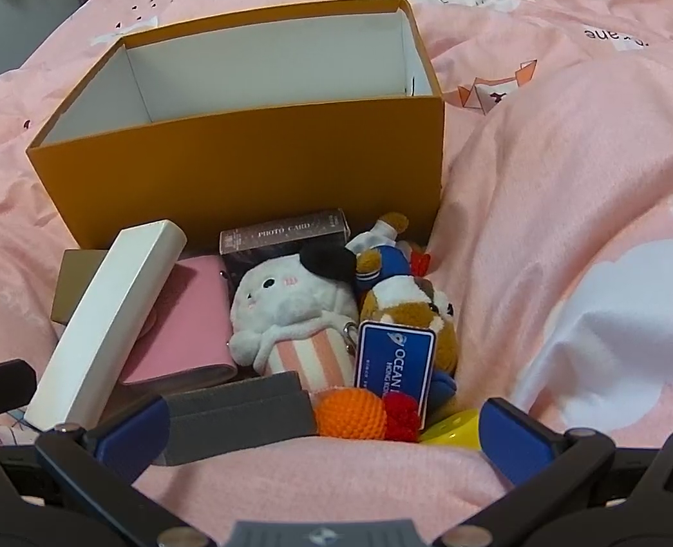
In this image, the depth of the blue tag seen at <396, 361> is roughly 22.9 centimeters.
The nearer to the camera, of point <602, 189> and the long white box seen at <109, 323>, is point <602, 189>.
Seen from the camera, the brown plush seen at <412, 310> lies at a depth of 24.9 centimeters.
The range from the camera to the orange crochet ball seen at <354, 413> is 21.1 centimeters.
Comparing how far the white plush seen at <290, 316> and the open orange box seen at <245, 174> are from the camera, the farther is the open orange box.
Looking through the camera, the dark photo-card box seen at <283, 232> is about 31.1 centimeters away.
Of the two, point <69, 287> and point <404, 304>, the one nearest the camera is point <404, 304>.
The z-distance from the camera to the pink case seen at <190, 329> is 28.7 centimeters.
